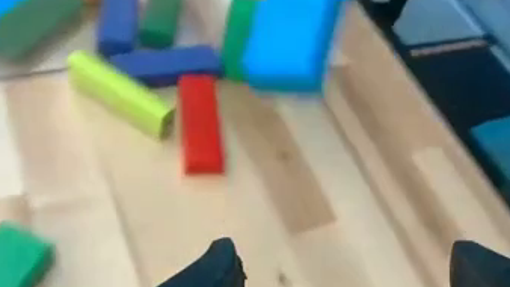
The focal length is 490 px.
Would a leftward sideways sweep of the gripper, in the camera's view, be the direction that could clip the yellow-green bar near (132, 100)?
Answer:
yes
If a pan meant to centre the yellow-green bar near (132, 100) went the wrong way, which edge of the view would the yellow-green bar near (132, 100) drift toward, left or right?
Answer:
left
